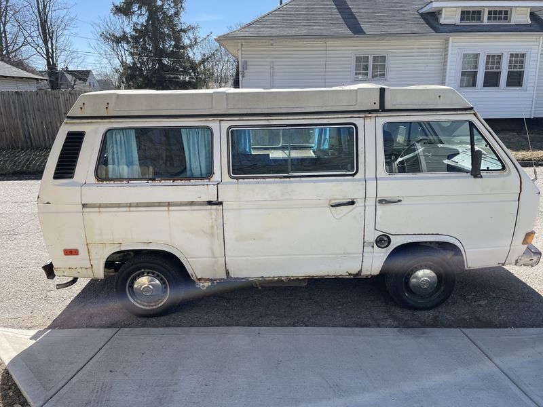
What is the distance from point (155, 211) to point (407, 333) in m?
2.58

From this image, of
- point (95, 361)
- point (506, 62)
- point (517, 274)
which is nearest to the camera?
point (95, 361)

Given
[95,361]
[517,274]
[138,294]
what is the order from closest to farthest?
[95,361] < [138,294] < [517,274]

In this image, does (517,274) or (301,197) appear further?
(517,274)

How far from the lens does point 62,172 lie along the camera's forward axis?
3.68 meters

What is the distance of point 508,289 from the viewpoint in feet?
14.8

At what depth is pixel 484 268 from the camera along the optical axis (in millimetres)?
5066

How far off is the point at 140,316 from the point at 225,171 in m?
1.75

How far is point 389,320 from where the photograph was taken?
156 inches

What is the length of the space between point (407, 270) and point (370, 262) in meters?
0.41

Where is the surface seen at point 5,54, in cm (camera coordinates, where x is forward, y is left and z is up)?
(3316, 2206, 1237)

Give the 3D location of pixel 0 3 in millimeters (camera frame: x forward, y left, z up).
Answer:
(31844, 21625, 15941)

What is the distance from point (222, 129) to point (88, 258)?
1.76 metres

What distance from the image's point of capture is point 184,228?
12.2ft

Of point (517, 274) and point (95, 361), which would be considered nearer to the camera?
point (95, 361)

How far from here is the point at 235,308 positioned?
4.27 m

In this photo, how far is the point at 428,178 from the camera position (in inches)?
145

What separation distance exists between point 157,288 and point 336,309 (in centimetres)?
185

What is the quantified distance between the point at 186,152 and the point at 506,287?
12.7ft

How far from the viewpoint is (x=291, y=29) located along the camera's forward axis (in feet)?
50.8

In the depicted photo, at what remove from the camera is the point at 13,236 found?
21.8 ft

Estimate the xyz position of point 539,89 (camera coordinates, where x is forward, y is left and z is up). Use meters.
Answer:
(16.61, -11.14, 4.73)

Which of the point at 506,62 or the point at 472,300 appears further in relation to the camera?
the point at 506,62
